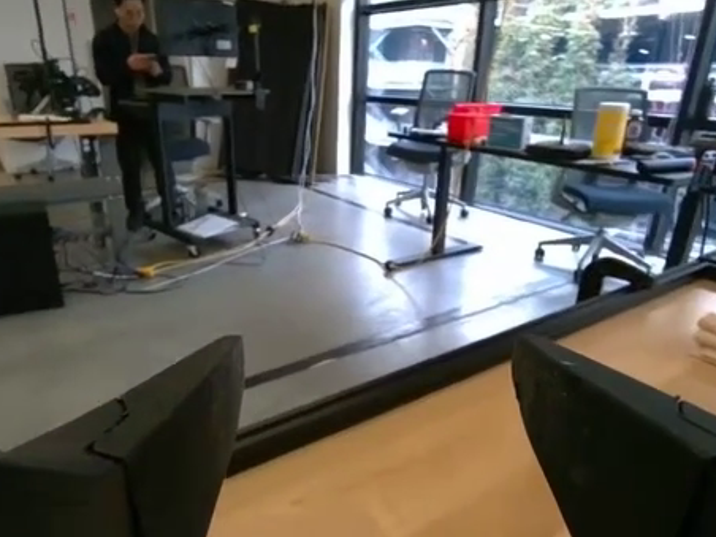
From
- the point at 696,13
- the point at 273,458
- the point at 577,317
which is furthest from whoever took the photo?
the point at 696,13

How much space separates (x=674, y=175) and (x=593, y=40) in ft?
6.74

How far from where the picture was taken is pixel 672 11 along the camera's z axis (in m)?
3.13

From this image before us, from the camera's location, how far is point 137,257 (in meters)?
3.03

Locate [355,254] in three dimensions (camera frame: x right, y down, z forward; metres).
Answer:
(-0.020, -0.091, 3.316)

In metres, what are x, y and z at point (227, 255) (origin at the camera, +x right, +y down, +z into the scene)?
(-0.807, -0.078, 3.122)

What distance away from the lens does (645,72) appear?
3.28 m

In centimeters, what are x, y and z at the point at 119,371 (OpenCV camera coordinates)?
(-90.8, 39.1, 189.6)

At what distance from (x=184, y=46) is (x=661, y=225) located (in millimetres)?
2898

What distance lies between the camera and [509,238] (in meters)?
3.67

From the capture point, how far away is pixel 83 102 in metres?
3.07

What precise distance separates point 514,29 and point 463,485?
414.8 cm

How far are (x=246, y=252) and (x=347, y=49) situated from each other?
2.66 meters

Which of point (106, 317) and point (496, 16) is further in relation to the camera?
point (496, 16)

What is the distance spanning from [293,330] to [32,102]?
6.724ft

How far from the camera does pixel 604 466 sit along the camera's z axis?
77 mm

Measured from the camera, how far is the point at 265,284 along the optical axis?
2.78m

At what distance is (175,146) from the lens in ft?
10.54

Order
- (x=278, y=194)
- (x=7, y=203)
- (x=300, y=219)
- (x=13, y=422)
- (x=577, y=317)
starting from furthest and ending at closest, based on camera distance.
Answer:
(x=278, y=194), (x=300, y=219), (x=7, y=203), (x=13, y=422), (x=577, y=317)

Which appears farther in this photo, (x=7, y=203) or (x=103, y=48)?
(x=103, y=48)

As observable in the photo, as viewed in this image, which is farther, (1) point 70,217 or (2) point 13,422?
(1) point 70,217

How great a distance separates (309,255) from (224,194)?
35.10 inches

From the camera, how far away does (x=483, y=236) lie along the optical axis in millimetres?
3679
